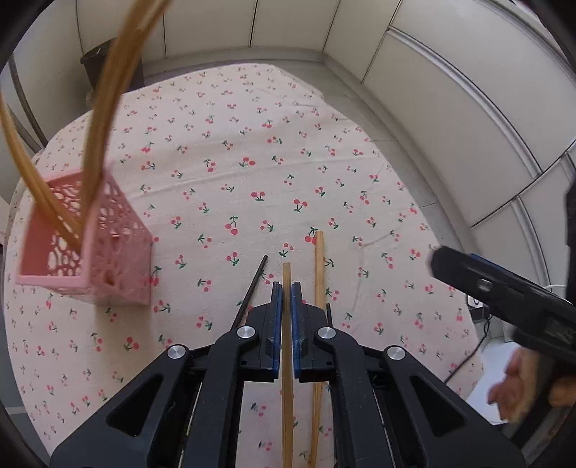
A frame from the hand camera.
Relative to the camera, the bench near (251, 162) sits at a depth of 23 cm.
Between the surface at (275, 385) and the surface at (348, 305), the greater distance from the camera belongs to the surface at (348, 305).
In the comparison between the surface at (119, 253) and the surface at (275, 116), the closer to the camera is the surface at (119, 253).
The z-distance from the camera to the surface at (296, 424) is 14 cm.
